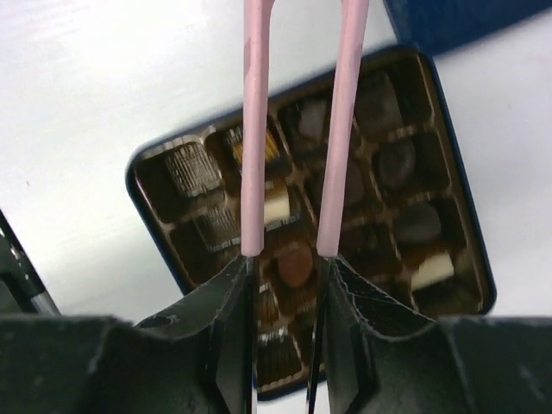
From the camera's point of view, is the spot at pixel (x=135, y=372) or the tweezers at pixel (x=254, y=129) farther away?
My answer is the tweezers at pixel (x=254, y=129).
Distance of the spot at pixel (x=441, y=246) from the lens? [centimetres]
About 24.1cm from the camera.
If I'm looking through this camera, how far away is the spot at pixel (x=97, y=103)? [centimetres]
25.4cm or so.
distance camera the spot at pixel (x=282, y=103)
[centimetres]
Depth: 20.3cm.
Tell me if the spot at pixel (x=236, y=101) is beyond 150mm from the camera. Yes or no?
Yes.
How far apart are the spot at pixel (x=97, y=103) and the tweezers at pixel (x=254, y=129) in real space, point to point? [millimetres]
Looks like 187mm.
